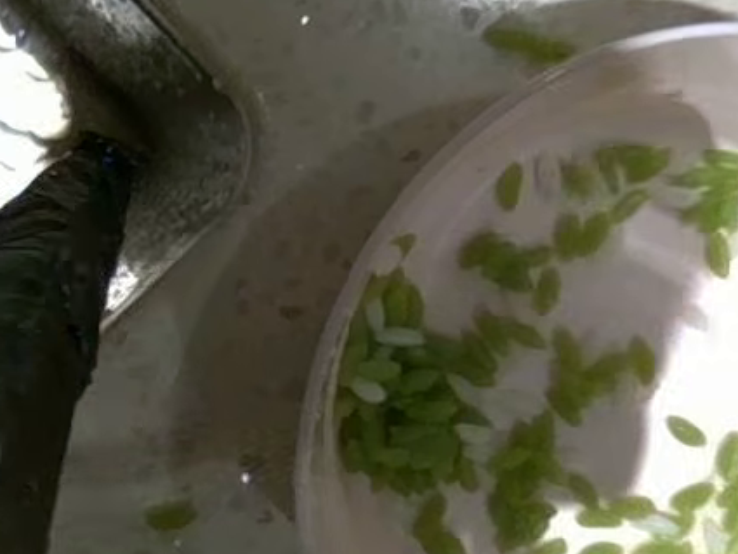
Question: how far is the point at (167, 311) from the point at (181, 103) in real life
(1) 8cm
(2) 4cm
Answer: 2

Question: how far is the point at (282, 309) from the point at (601, 117) in real life
(1) 14cm
(2) 29cm
(3) 59cm
(4) 7cm
Answer: 4

Question: how far is the point at (558, 370) from the point at (629, 122) in real life
(1) 8cm
(2) 3cm
(3) 5cm
(4) 2cm
Answer: 3

